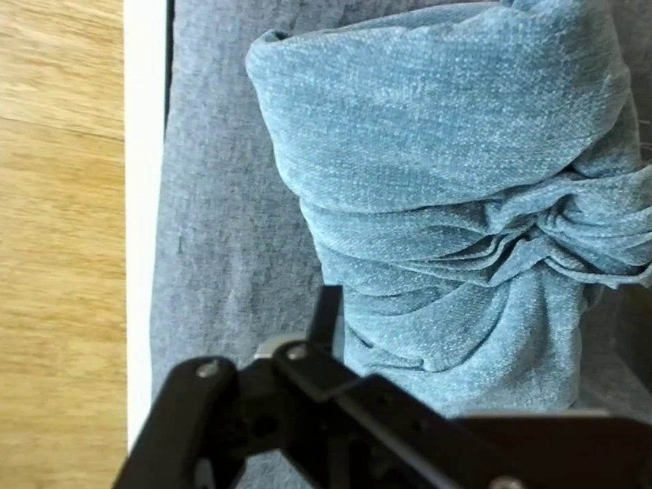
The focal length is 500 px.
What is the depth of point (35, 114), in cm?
89.8
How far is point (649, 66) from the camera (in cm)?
49.5
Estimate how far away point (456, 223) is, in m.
0.385
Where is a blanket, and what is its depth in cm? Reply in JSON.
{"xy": [449, 122], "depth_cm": 31.5}
